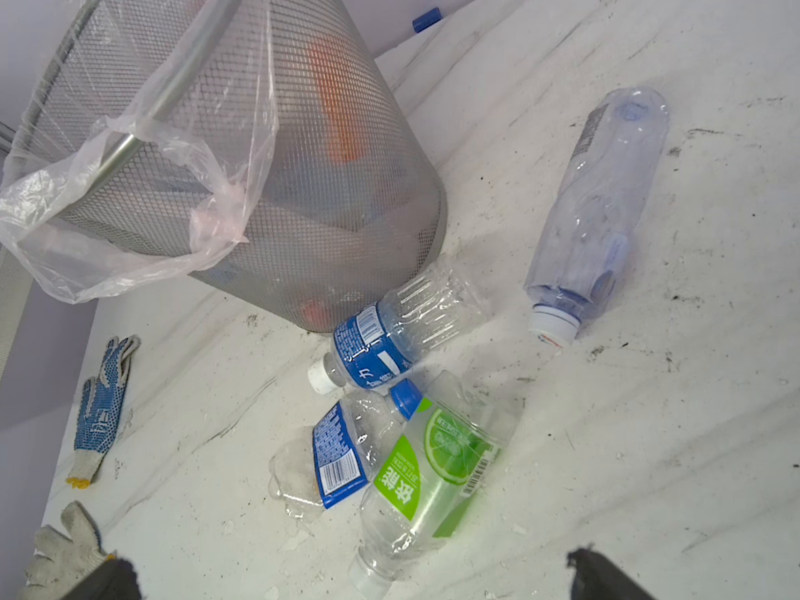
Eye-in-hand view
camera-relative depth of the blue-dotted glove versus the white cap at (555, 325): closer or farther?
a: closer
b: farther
b

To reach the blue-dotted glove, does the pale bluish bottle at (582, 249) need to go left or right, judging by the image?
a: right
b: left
b

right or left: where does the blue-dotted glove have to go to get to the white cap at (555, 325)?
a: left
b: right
b

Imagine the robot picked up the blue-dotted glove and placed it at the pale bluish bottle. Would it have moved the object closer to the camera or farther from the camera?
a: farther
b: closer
b

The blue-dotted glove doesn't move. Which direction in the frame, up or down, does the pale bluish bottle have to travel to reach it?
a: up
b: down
b

